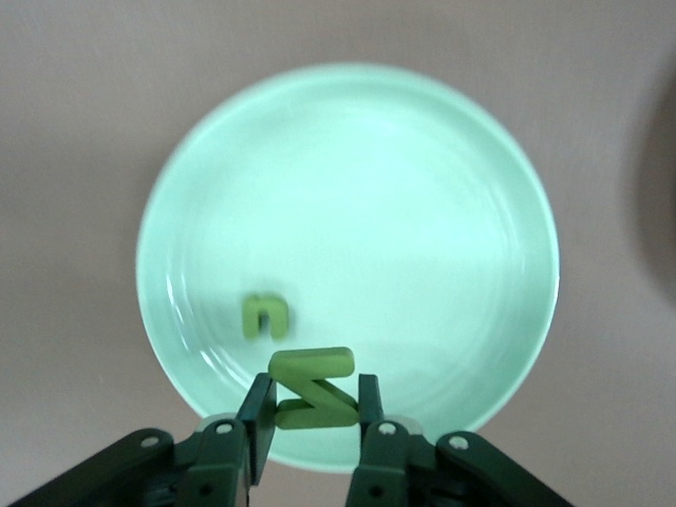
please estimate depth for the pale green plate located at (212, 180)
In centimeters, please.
19.3
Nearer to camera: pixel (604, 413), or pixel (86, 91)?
pixel (86, 91)
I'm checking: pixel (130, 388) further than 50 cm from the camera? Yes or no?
no
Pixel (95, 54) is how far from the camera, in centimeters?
18.9
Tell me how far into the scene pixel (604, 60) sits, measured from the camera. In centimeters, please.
19.5
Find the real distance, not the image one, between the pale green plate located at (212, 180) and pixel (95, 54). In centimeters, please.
8.0
